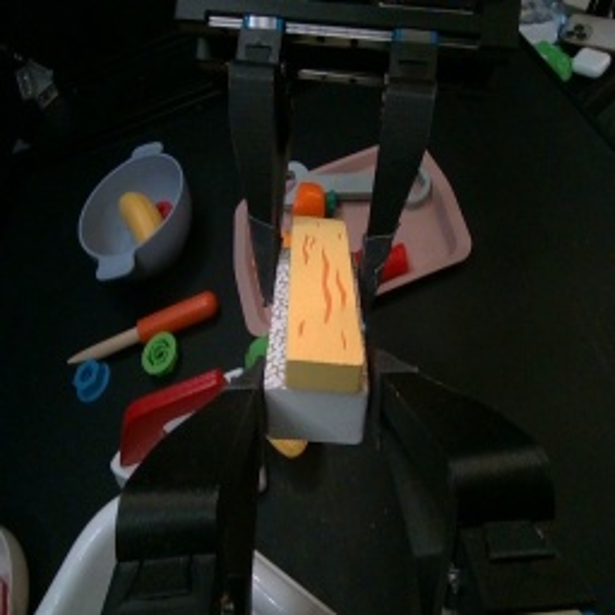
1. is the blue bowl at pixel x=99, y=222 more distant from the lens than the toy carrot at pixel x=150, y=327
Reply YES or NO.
YES
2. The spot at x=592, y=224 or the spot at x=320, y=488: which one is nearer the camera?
the spot at x=320, y=488
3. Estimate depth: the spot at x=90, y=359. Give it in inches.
15.4 inches
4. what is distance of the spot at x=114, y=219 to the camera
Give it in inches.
18.2 inches
